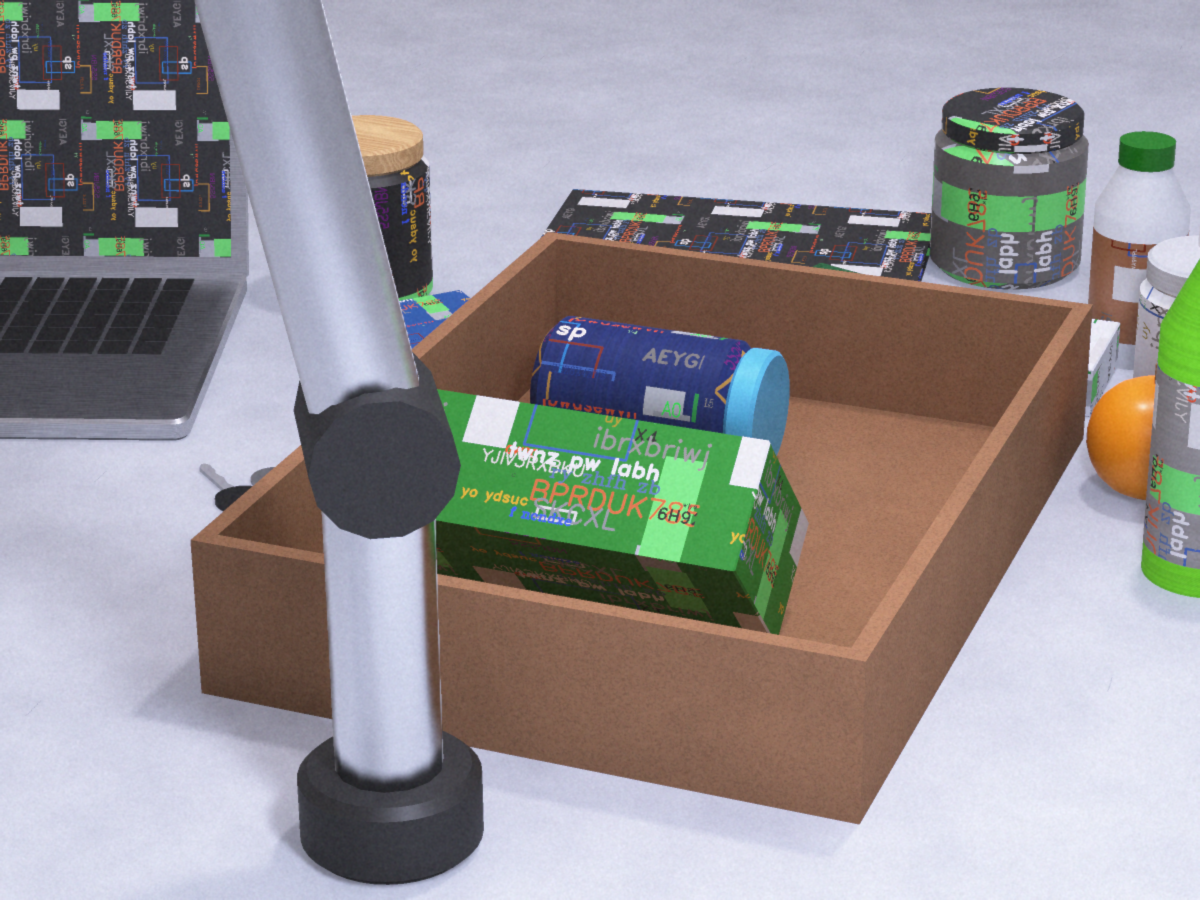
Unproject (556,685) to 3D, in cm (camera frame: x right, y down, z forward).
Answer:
(-1.8, 9.7, 119.5)

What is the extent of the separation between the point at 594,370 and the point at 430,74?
2.270ft

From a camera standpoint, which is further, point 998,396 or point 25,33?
point 25,33

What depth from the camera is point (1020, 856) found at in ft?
3.757

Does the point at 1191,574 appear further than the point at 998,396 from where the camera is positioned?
No

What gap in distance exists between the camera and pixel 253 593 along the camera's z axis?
4.051ft

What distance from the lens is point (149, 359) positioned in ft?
5.174

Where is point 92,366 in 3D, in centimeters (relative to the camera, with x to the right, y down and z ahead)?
(-27.5, -4.5, 156.9)

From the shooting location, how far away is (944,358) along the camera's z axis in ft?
4.941

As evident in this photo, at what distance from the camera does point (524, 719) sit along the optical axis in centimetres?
120.8

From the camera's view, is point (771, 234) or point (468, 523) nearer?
point (468, 523)

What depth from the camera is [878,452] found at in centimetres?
148.3

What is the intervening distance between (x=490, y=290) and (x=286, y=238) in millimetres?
471

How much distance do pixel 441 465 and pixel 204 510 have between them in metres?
0.398

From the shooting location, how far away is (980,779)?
1198 millimetres

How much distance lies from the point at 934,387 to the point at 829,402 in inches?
2.34

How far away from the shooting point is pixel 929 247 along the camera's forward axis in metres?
1.756

